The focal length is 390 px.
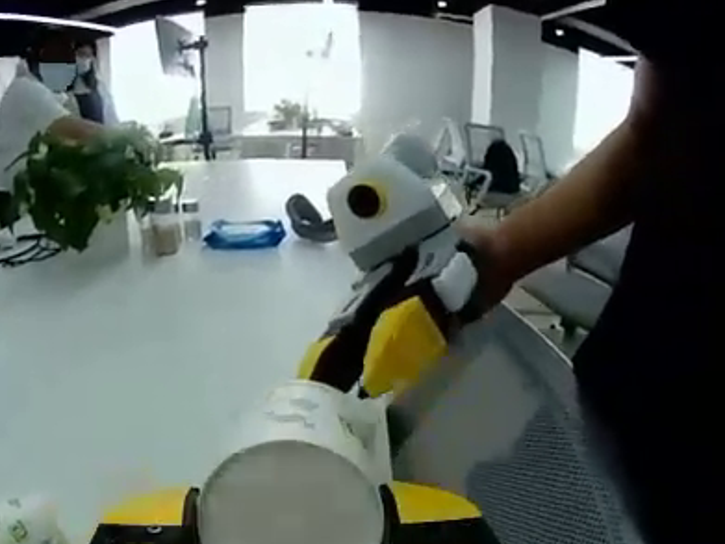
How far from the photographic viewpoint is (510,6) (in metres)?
4.008

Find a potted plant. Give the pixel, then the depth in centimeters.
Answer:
(80, 179), 58.6 centimeters

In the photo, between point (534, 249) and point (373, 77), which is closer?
point (534, 249)

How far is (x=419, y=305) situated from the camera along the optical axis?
186mm

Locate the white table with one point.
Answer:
(89, 361)

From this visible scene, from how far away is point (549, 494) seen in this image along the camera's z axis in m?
0.238

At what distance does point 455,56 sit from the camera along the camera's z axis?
16.603ft

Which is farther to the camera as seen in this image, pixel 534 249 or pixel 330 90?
pixel 330 90

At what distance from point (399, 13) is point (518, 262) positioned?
591.4 cm

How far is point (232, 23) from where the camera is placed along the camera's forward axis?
4.765 m

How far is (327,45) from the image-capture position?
8.923 feet

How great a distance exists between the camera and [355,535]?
8.5 cm

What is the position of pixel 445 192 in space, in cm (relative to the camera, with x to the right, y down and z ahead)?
(5.8, -5.4, 26.1)

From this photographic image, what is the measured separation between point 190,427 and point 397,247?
0.296 m

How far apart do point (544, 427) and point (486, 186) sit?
255.6cm

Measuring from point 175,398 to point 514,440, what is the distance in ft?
1.216

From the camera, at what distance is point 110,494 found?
0.880 ft

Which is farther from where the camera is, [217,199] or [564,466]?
[217,199]

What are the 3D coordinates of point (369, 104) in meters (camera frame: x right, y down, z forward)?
(0.183, -2.363, 5.247)

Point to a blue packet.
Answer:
[240,233]
